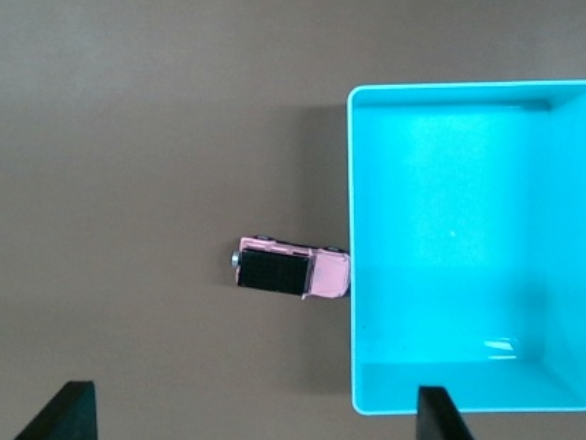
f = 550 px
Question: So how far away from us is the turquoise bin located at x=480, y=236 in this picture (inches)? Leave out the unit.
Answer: 24.4

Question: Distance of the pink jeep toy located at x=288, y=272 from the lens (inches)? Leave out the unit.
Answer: 23.0

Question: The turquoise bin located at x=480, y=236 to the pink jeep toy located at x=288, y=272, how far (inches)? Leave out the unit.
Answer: 8.8

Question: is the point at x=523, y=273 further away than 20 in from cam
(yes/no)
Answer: Yes

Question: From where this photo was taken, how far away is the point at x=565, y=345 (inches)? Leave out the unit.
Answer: 23.1

